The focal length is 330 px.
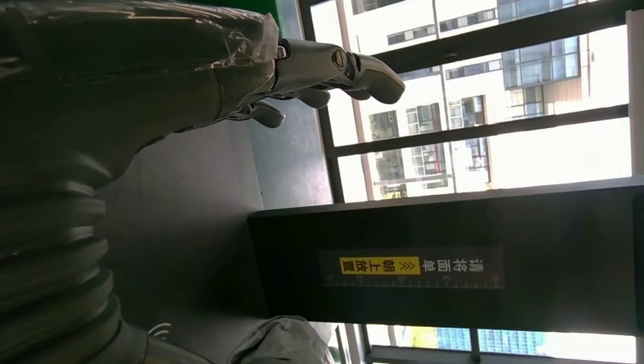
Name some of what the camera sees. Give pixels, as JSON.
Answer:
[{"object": "label", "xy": [415, 266]}]

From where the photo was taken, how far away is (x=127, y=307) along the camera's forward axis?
0.851ft
